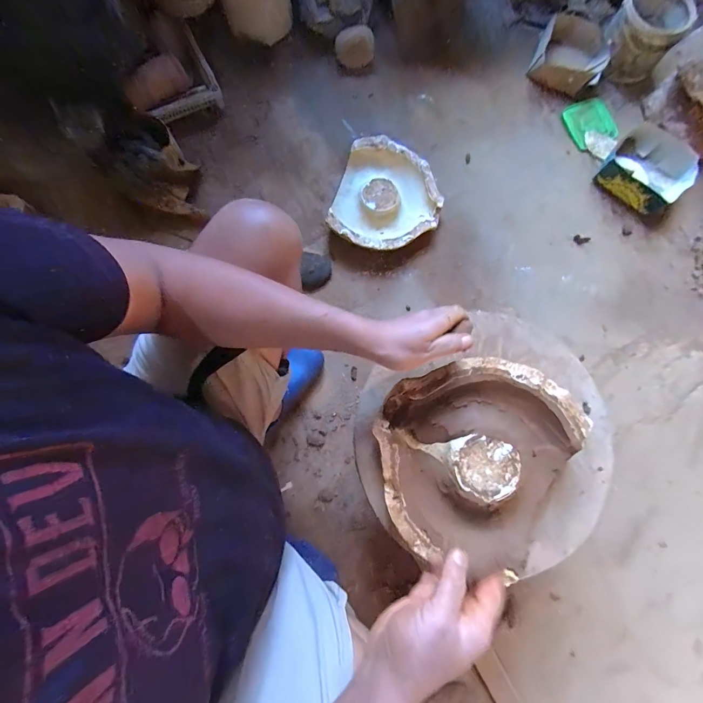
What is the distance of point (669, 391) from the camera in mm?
858

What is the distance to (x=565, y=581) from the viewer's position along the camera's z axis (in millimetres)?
781

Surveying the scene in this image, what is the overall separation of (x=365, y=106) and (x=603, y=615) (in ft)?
4.615

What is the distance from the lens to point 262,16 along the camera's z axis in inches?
40.14

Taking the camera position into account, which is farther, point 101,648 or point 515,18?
point 515,18

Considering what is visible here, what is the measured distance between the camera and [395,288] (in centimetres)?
88.4

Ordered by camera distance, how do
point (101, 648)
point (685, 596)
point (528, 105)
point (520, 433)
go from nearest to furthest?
point (101, 648) → point (520, 433) → point (685, 596) → point (528, 105)

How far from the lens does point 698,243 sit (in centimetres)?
91.6

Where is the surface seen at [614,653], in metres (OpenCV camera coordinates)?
(0.599, 0.689, 0.791)

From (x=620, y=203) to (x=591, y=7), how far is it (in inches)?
23.40

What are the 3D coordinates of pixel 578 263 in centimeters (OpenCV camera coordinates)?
(60.2, -23.5, 92.2)

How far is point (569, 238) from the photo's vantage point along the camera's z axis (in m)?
0.933

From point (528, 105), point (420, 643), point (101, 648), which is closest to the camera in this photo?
point (101, 648)

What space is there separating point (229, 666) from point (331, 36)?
140.0 cm

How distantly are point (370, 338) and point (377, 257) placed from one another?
0.549 metres

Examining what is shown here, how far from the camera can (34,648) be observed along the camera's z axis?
151mm

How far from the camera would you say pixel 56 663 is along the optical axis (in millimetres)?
155

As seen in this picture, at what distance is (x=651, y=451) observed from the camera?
84.0 cm

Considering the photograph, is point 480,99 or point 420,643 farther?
point 480,99

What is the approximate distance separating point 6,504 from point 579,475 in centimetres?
65.4

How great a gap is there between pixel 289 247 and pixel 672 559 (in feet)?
3.558

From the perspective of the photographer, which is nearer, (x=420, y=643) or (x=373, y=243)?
(x=420, y=643)

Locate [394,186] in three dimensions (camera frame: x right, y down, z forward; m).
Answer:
(0.107, -0.413, 0.868)
